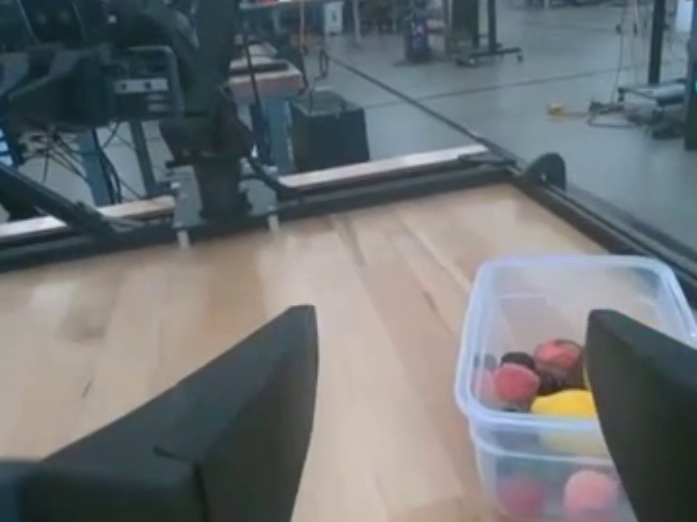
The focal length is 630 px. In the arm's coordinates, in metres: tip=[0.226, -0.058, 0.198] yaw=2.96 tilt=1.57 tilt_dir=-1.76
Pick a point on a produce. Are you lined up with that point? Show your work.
Produce: pixel (529, 381)
Going straight down, the gripper lands: below the image
Offset right in the image ≈ 0.060 m
Offset up in the image ≈ 0.243 m
Image right, in the arm's axes = (cos(yaw), sin(yaw)) = (cos(2.96), sin(2.96)) = (-0.984, 0.181)
Image up, in the arm's axes = (-sin(yaw), cos(yaw)) = (-0.181, -0.984)
Move = offset right × image right + offset up × image up = 0.060 × (-0.984, 0.181) + 0.243 × (-0.181, -0.984) = (-0.103, -0.228) m
Target = tip + move = (0.226, -0.058) + (-0.103, -0.228) = (0.123, -0.286) m
Length of the move = √((-0.103)² + (-0.228)²) = 0.250 m
Lined up (within 0.02 m)? 0.250 ≥ 0.02, so no
